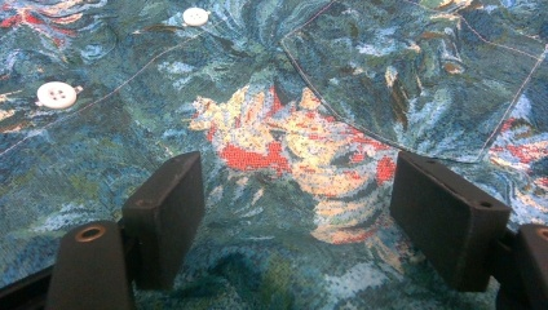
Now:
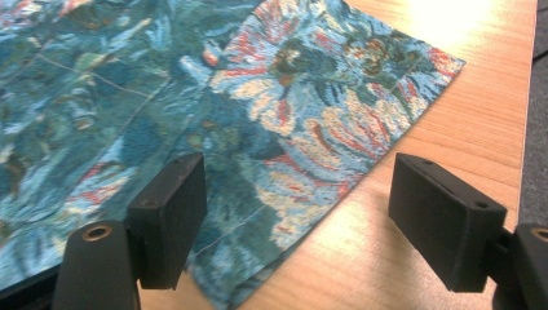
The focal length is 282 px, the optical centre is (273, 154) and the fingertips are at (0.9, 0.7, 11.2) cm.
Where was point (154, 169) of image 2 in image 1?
out of view
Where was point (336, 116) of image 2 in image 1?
out of view
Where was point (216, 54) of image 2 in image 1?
out of view
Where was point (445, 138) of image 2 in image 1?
out of view
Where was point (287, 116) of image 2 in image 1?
out of view
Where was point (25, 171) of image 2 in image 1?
[406, 101]
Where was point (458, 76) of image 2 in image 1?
out of view
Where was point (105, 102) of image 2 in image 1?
[468, 51]
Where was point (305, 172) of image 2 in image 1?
out of view
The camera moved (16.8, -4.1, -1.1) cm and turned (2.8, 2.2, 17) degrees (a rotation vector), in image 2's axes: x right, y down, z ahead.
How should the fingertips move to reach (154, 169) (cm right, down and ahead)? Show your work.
Match in image 1: out of view, so can't triangulate
Estimated depth ≈ 12.8 cm
Right of the camera = (x − centre x) × depth ÷ focal length = (154 − 273) × 12.8 ÷ 282 = -5.4 cm
Down from the camera = (y − centre y) × depth ÷ focal length = (169 − 154) × 12.8 ÷ 282 = 0.7 cm
From the fingertips = (right, down, depth) − fingertips = (-5.4, 0.7, 12.8) − (0.9, 0.7, 11.2) = (-6.3, 0.0, 1.6) cm
Is that point where the fingertips would close? no
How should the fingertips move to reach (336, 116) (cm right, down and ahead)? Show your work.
Match in image 1: out of view, so can't triangulate
Estimated depth ≈ 13.1 cm
Right of the camera = (x − centre x) × depth ÷ focal length = (336 − 273) × 13.1 ÷ 282 = 2.9 cm
Down from the camera = (y − centre y) × depth ÷ focal length = (116 − 154) × 13.1 ÷ 282 = -1.8 cm
From the fingertips = (right, down, depth) − fingertips = (2.9, -1.8, 13.1) − (0.9, 0.7, 11.2) = (2.0, -2.5, 1.9) cm
Is that point where the fingertips would close? no
